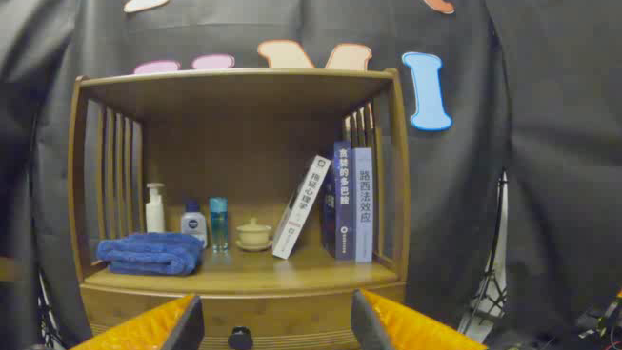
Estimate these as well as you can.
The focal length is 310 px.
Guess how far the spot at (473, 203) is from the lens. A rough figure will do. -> About 101 centimetres from the camera.
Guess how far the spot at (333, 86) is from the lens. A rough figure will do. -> About 55 centimetres from the camera.
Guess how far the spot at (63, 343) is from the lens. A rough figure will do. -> About 64 centimetres from the camera.
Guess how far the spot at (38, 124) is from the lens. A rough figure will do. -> About 66 centimetres from the camera.
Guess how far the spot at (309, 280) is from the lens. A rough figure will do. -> About 49 centimetres from the camera.
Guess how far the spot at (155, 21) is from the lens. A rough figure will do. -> About 83 centimetres from the camera.
